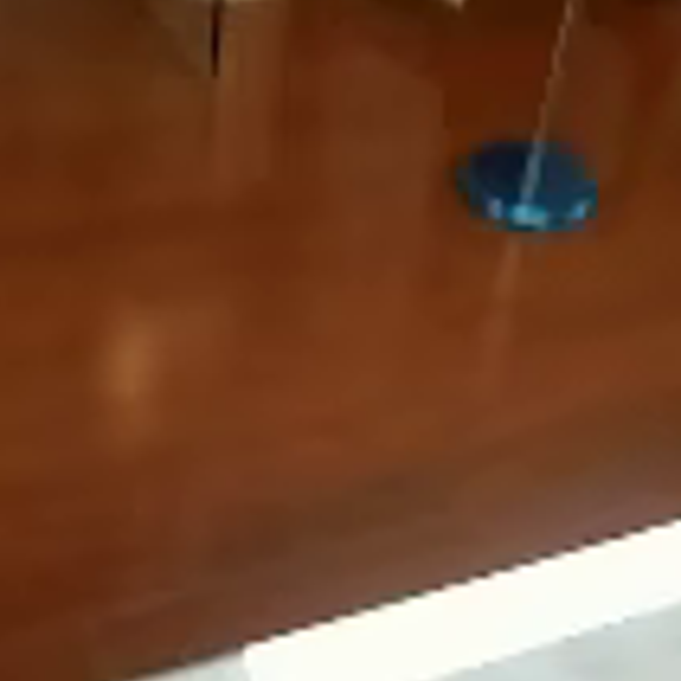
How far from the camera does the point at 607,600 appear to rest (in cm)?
93.2

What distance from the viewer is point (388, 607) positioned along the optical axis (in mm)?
915

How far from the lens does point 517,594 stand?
92.9 centimetres

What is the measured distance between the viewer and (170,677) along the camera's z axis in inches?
33.52

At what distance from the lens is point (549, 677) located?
2.894 ft
